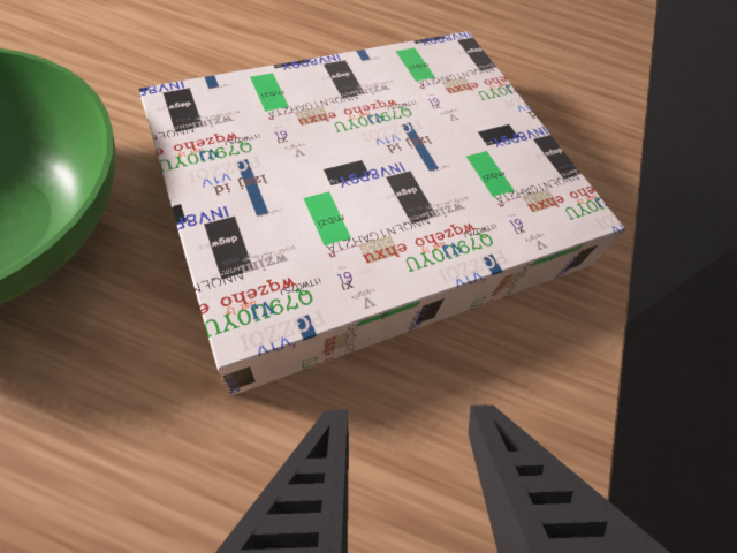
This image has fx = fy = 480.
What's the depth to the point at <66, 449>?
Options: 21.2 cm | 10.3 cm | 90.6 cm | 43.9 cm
21.2 cm
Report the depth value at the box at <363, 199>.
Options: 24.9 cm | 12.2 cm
24.9 cm
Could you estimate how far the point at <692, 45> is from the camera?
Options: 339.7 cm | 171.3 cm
171.3 cm
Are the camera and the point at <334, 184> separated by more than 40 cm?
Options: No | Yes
No
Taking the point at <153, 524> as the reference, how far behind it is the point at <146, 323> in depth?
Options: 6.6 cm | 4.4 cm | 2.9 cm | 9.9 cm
4.4 cm
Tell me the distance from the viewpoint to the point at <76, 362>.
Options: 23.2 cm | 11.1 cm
23.2 cm
